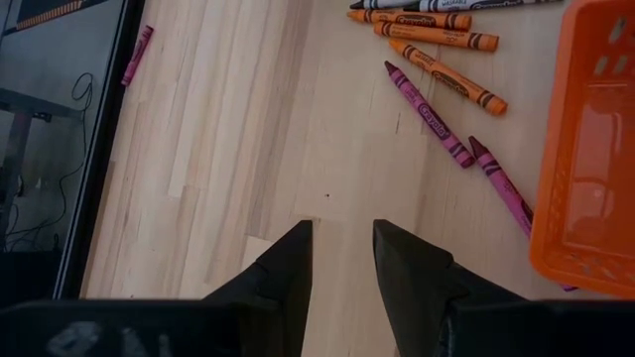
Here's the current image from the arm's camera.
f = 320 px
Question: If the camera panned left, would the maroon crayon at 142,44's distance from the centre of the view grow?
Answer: no

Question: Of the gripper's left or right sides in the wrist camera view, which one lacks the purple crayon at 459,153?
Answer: left

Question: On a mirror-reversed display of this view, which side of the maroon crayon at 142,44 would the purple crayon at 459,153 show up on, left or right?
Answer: left

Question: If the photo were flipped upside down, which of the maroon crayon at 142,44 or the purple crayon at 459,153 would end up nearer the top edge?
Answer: the purple crayon

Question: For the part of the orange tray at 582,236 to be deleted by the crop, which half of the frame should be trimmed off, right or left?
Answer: right

